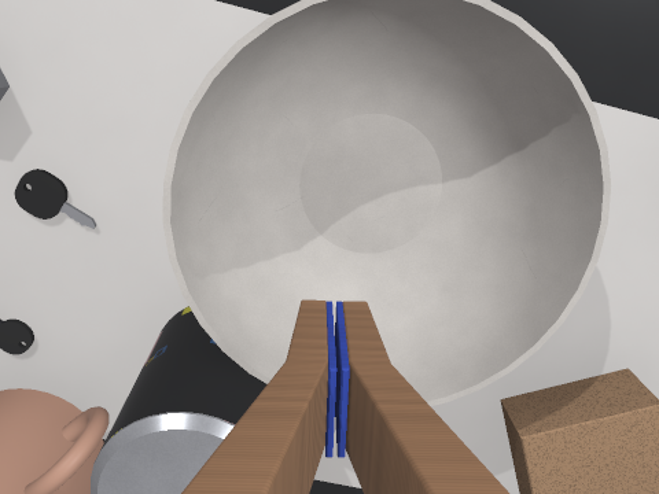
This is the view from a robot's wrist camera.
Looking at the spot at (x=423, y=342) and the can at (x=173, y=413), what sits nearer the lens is the can at (x=173, y=413).
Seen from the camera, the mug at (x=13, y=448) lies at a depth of 28.9cm.
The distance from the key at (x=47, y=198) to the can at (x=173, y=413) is 14.2cm.
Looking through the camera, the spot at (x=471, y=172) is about 29.0cm away.
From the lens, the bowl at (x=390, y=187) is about 29.5cm away.
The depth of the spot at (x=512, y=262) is 28.1cm.
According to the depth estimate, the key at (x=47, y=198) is 29.2cm from the camera.
